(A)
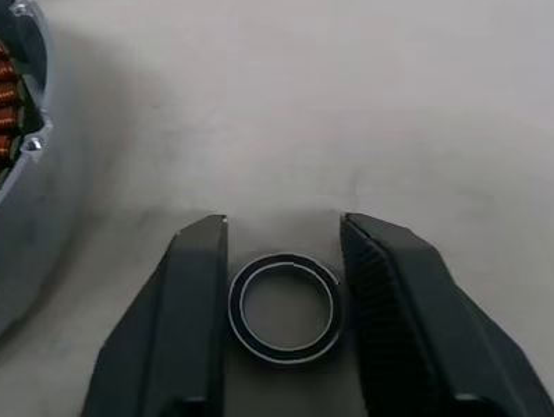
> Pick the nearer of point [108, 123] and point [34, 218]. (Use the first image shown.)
point [34, 218]
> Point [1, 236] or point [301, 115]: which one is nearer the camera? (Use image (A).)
point [1, 236]
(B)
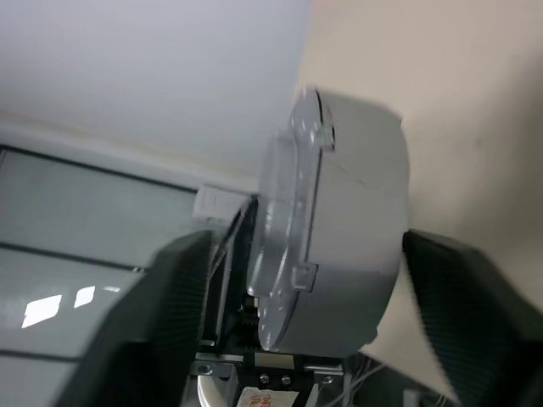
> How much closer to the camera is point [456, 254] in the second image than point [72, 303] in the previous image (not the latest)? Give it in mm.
21 millimeters
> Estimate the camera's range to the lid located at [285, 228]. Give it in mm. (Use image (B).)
96 millimeters
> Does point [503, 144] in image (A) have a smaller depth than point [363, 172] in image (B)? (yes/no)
no
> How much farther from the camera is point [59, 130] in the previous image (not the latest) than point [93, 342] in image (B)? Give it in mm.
26 millimeters
